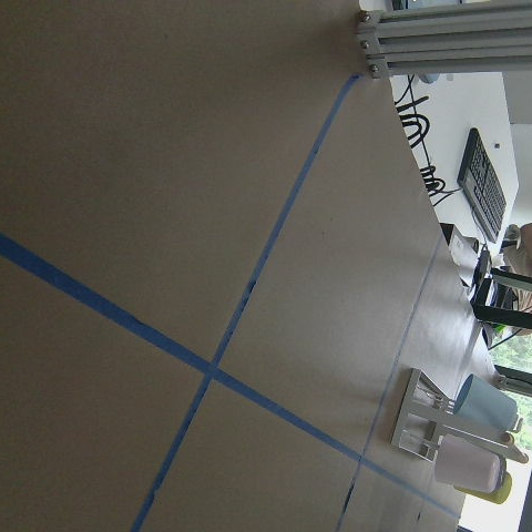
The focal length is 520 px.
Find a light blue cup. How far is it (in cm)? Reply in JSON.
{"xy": [481, 403], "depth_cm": 81.2}
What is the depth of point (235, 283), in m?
0.448
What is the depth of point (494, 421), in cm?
79.6
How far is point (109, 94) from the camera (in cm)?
31.8
